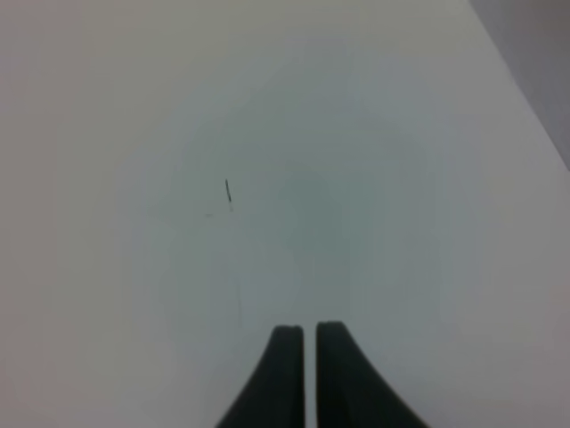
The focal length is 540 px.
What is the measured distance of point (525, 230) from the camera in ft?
1.366

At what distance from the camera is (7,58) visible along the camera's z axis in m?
0.510

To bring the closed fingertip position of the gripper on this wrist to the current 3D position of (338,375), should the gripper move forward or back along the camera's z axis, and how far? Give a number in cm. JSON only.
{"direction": "back", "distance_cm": 2.8}

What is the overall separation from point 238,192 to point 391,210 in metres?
0.122

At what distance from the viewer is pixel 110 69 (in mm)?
505

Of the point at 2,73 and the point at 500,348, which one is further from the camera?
the point at 2,73

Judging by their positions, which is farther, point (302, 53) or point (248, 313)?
point (302, 53)

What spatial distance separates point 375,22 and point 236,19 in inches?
5.49

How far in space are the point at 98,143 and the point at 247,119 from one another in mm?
126

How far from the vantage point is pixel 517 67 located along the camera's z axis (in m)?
0.513

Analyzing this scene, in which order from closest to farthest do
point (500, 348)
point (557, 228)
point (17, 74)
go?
point (500, 348)
point (557, 228)
point (17, 74)

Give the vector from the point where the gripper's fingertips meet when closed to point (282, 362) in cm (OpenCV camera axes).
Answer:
(-0.3, -0.4, -2.3)

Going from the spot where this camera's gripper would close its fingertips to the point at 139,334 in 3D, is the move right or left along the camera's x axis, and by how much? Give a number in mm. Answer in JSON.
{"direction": "left", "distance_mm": 101}

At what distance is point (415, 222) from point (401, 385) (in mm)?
127

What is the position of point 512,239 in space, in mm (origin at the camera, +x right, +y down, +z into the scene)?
(170, 18, 412)

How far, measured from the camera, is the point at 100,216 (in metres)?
0.416

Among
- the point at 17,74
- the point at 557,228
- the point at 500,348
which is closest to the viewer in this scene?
the point at 500,348

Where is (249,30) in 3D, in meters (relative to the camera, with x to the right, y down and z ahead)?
(-0.037, -0.182, 0.539)

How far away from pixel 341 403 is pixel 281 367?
0.045 ft

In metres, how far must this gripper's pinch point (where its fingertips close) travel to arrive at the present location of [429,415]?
0.253

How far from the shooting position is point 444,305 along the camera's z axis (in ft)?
1.249

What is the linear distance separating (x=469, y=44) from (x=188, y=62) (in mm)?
272

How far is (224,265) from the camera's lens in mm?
395

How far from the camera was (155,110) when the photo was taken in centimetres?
47.8

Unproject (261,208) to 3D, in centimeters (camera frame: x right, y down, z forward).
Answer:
(-2.0, -0.5, 42.3)

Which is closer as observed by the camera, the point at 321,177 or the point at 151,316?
the point at 151,316

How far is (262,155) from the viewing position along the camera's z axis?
0.452 meters
